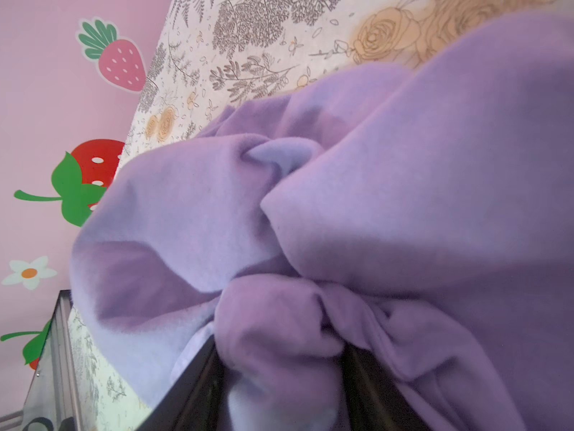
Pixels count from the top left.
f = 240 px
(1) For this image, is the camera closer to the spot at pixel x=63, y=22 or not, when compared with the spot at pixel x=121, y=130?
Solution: yes
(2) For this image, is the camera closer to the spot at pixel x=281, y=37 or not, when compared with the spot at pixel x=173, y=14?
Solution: yes
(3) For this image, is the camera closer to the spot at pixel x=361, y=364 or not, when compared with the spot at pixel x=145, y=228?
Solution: yes
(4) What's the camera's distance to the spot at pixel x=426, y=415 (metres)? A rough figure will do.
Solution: 0.06 m
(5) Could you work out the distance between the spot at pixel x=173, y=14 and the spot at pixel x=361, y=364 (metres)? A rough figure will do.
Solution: 0.41 m
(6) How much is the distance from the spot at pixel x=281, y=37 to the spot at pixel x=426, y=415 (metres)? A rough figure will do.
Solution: 0.21 m
